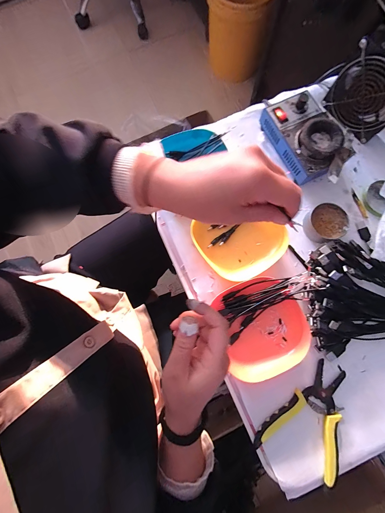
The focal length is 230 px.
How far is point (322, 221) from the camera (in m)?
0.372
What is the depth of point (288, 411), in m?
0.329
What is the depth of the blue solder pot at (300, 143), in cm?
39.7
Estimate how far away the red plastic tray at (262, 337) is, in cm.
35.1
